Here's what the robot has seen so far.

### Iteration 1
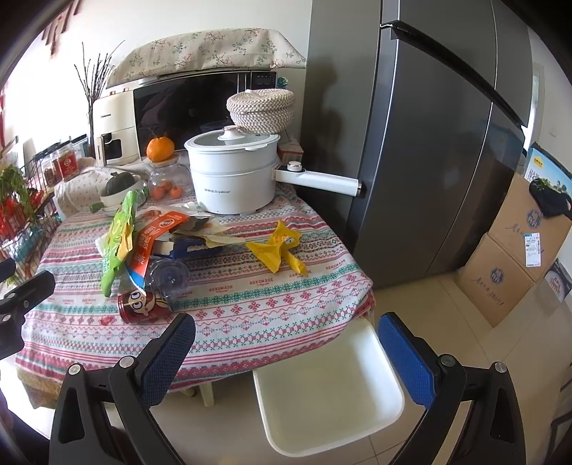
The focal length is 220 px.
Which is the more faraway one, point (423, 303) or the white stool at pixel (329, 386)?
point (423, 303)
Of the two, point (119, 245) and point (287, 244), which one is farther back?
point (287, 244)
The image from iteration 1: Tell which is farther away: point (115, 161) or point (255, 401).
point (115, 161)

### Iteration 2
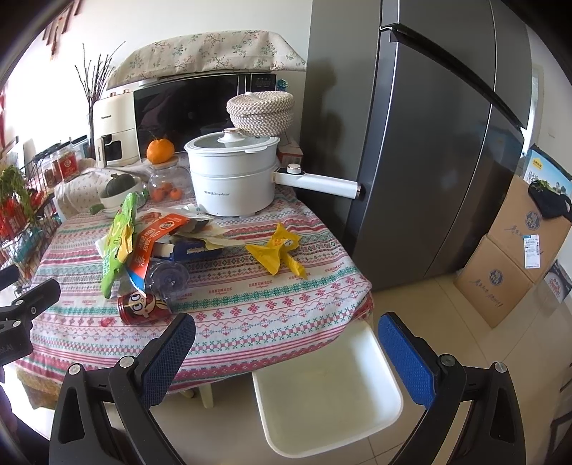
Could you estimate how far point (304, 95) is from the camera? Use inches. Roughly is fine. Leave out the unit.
30
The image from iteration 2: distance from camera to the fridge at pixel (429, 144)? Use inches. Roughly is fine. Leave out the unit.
16
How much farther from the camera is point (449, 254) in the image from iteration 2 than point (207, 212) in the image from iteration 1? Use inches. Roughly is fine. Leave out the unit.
8
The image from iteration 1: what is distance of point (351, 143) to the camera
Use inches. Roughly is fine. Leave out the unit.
20
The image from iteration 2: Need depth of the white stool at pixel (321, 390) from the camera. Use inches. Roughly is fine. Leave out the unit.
14
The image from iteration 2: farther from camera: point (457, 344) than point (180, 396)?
Yes.
